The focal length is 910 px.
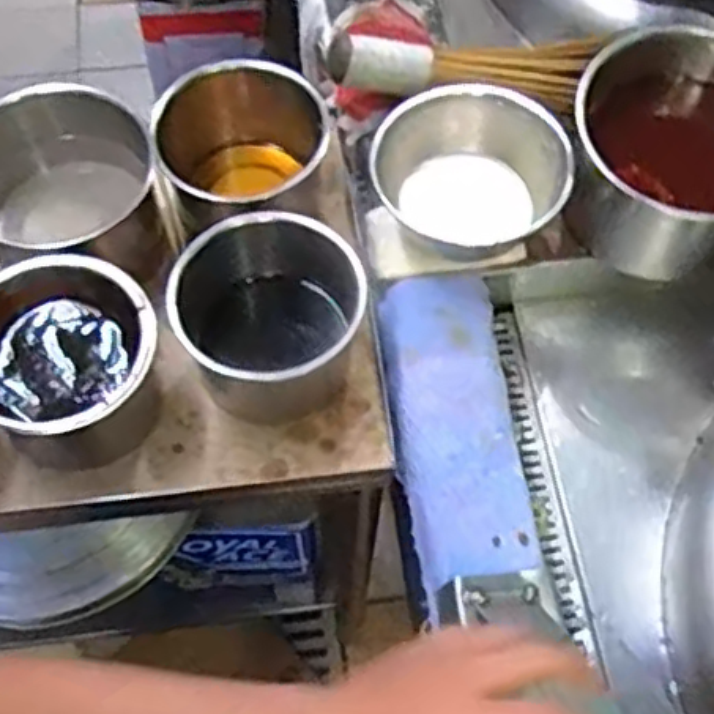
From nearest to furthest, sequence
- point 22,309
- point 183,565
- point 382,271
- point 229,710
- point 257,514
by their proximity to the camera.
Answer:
point 229,710 < point 22,309 < point 382,271 < point 257,514 < point 183,565

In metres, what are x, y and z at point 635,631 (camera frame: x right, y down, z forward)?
(0.232, 0.228, 0.753)

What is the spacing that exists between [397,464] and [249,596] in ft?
1.604

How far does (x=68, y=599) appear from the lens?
2.861 feet

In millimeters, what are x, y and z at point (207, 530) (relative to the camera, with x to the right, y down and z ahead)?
(-157, 182, 946)

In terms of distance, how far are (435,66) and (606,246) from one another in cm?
23.0

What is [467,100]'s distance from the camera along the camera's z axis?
2.553 feet

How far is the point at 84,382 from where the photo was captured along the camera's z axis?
73.3cm

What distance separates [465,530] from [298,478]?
0.474 ft

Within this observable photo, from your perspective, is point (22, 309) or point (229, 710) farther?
point (22, 309)

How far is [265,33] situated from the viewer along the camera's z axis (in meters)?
1.622

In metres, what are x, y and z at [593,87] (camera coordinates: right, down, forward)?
(0.204, -0.233, 0.803)

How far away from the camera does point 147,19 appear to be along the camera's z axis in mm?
1601

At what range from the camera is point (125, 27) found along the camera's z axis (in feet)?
6.047

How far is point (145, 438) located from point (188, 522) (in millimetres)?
145

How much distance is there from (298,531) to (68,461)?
277 mm

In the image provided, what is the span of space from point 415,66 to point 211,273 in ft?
0.902

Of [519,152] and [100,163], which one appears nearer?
[519,152]

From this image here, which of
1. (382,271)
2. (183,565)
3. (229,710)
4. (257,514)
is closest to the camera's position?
(229,710)

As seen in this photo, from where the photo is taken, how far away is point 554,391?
33.33 inches

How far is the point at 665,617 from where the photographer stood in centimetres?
74.3

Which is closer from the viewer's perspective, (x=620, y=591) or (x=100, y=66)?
(x=620, y=591)

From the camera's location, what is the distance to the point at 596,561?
77.7 cm
